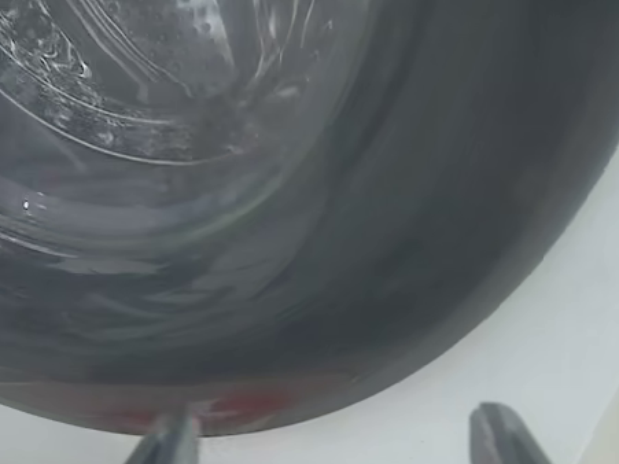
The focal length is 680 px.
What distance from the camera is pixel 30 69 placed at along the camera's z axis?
341mm

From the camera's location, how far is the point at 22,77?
0.342m

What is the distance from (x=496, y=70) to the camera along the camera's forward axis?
0.215m

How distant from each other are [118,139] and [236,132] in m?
0.064

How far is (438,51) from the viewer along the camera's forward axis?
0.225m

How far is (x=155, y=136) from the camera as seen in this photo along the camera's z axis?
0.343 m

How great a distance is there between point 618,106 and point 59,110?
0.841 feet

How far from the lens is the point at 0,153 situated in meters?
0.356

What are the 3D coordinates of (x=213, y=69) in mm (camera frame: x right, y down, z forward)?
(-42, -70, 320)

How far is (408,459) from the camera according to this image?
36.7 cm

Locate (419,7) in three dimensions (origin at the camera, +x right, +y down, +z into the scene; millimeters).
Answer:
(34, -68, 226)

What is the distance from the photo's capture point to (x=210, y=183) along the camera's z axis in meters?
0.337

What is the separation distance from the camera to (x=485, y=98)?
22.0cm

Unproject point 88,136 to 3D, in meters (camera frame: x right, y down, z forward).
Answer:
(-0.108, -0.045, 0.350)
